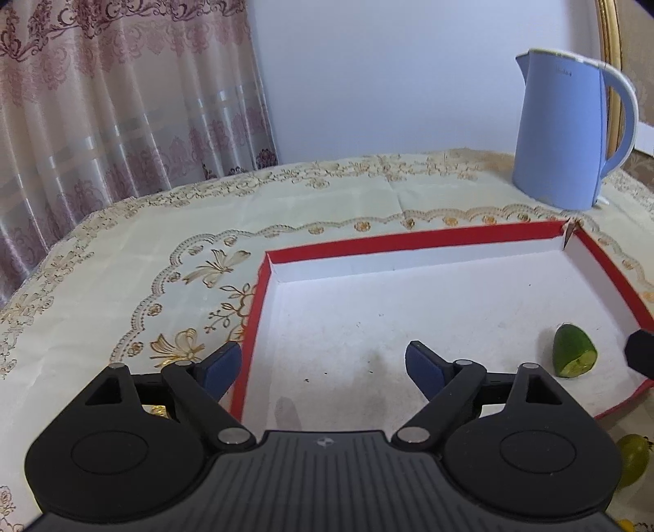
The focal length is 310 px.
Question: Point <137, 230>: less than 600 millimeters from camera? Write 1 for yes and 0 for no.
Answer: 1

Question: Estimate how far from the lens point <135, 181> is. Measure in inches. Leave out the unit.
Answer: 31.9

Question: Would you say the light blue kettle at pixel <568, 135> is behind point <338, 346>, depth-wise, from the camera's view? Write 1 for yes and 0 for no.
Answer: 1

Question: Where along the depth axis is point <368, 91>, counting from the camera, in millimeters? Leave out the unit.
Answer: 979

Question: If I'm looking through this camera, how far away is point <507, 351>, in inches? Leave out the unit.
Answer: 7.4

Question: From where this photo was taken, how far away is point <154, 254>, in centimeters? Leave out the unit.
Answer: 36.5

